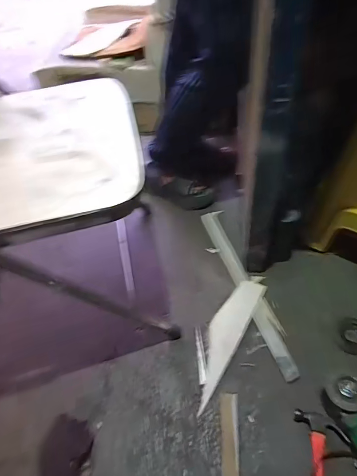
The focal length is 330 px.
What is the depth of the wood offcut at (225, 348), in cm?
75.6
